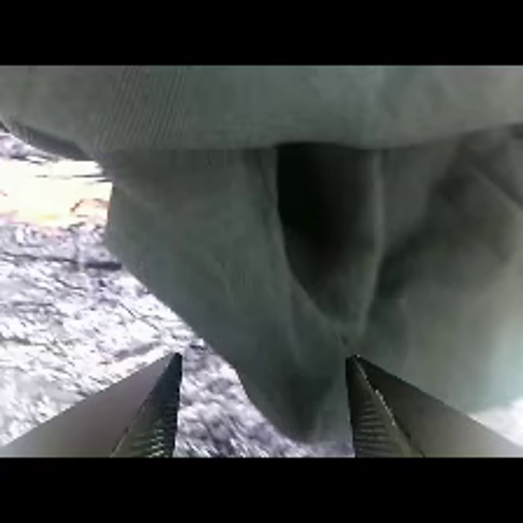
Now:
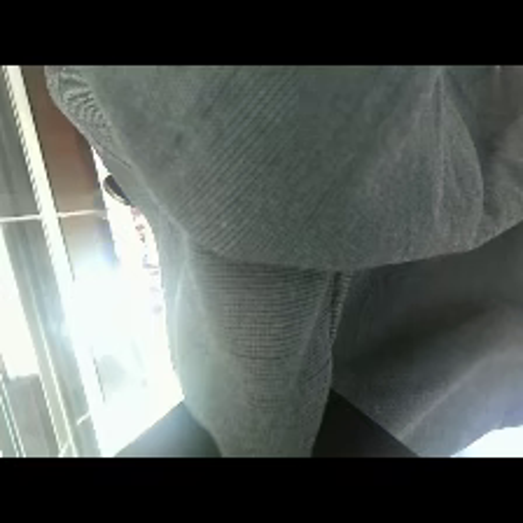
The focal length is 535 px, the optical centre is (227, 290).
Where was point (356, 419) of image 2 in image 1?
on the gripper
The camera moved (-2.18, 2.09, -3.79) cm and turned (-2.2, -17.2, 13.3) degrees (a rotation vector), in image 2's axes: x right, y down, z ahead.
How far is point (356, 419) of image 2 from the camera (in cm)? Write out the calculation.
Match in image 1: it moves with the camera, so can't triangulate
Estimated depth ≈ 11.5 cm
